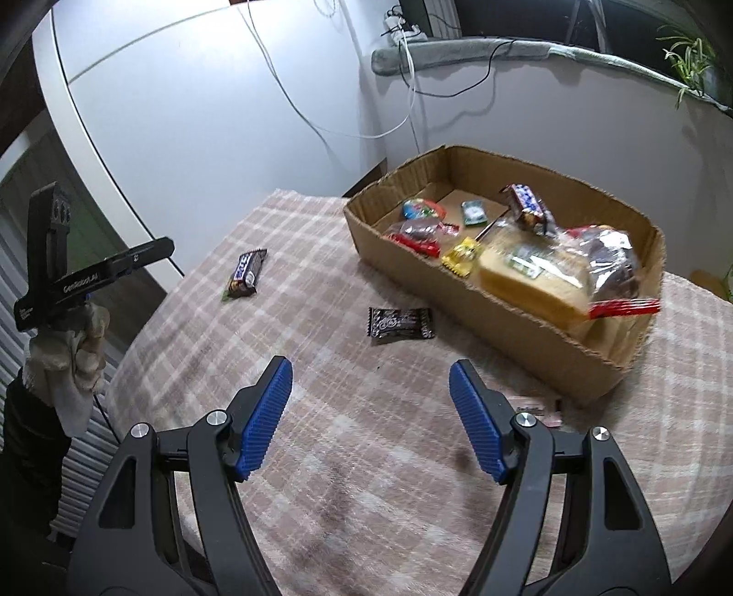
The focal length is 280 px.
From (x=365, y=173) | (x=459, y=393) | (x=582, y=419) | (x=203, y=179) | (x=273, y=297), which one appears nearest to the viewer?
(x=459, y=393)

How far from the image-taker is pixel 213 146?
37.2 cm

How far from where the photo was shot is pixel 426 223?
0.23 m

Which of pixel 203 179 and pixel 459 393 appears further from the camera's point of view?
pixel 203 179

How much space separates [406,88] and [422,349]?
25.69 inches

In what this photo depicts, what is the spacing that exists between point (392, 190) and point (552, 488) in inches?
11.69

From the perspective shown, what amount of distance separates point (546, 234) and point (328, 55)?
61.3 centimetres

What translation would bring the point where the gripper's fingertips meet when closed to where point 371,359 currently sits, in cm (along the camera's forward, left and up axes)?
(8.7, -0.1, -1.8)

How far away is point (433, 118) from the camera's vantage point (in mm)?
599

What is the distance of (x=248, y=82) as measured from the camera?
0.37 metres

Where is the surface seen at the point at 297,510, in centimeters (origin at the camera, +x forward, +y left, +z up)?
(14.5, 4.9, -15.0)

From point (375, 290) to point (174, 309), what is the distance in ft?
0.96

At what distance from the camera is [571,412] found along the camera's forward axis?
0.466ft

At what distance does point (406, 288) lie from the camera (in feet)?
0.82

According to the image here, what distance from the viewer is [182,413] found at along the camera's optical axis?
0.707 feet

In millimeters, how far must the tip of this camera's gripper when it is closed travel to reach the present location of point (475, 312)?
86

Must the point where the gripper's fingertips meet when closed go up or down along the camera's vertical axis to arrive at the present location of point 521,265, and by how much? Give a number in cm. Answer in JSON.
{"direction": "up", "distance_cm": 5.5}

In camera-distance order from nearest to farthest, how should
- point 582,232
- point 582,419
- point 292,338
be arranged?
point 582,419
point 582,232
point 292,338

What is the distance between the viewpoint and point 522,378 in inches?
6.74

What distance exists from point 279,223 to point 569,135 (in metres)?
0.61

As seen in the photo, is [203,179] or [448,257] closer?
[448,257]

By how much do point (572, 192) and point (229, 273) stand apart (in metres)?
0.42

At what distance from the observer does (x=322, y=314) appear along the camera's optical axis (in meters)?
0.26

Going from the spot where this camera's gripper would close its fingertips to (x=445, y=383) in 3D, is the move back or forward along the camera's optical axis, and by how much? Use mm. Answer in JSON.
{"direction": "forward", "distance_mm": 59}

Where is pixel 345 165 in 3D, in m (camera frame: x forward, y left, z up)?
(0.648, 0.056, 0.307)

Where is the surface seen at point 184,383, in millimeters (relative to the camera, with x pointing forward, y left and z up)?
(240, 195, -99)

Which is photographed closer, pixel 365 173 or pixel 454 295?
pixel 454 295
